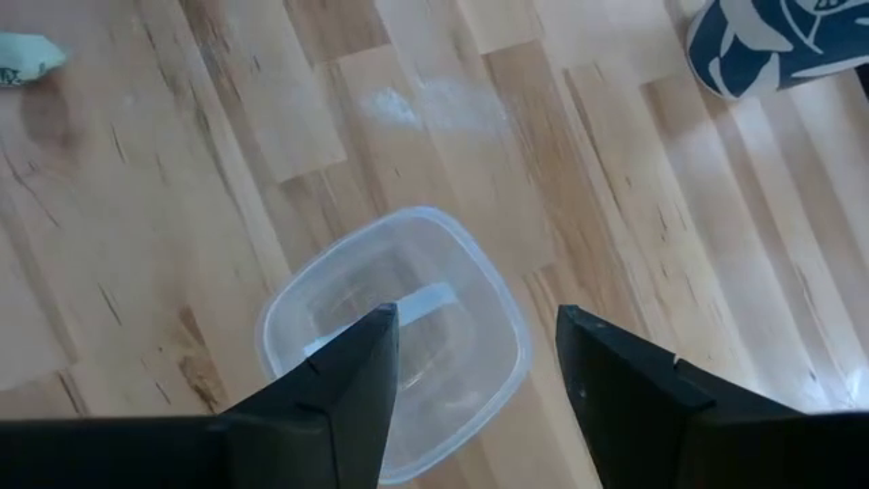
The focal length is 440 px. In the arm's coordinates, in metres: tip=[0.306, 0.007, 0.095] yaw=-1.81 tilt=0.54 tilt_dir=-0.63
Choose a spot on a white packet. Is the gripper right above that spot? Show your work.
White packet: at (414, 306)
Where the gripper would land: (412, 313)
Gap right in the image ≈ 0.000 m
Gap up in the image ≈ 0.003 m
Image right, in the arm's axes = (cos(yaw), sin(yaw)) = (cos(-1.81), sin(-1.81)) = (-0.237, -0.972)
Image up, in the arm's axes = (-sin(yaw), cos(yaw)) = (0.972, -0.237)
Move = gap right × image right + gap up × image up = 0.000 × (-0.237, -0.972) + 0.003 × (0.972, -0.237) = (0.003, -0.001) m
Goal = tip + move = (0.306, 0.007) + (0.003, -0.001) = (0.309, 0.006) m
Length of the move = √(0.003² + (-0.001)²) = 0.003 m
Lined up (within 0.02 m)? 0.003 < 0.02, so yes
